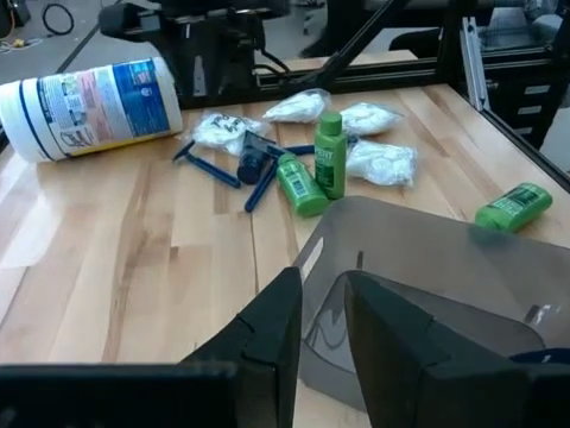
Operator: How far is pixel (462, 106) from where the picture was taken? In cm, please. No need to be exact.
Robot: approx. 60 centimetres
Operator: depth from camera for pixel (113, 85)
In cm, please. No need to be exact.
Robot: approx. 49 centimetres
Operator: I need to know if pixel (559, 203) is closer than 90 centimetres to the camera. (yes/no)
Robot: yes
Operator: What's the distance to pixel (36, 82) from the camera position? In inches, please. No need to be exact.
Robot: approx. 19 inches
